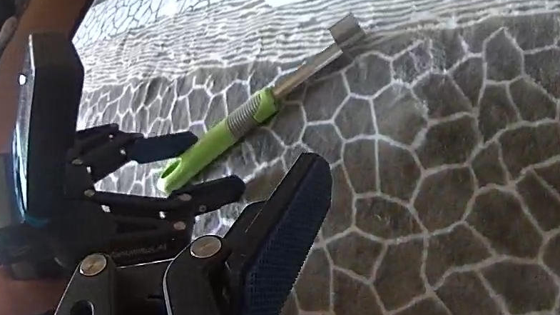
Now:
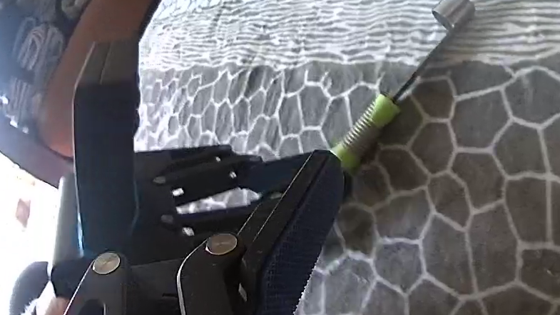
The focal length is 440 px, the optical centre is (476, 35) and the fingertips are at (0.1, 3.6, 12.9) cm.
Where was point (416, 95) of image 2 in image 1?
[278, 85]
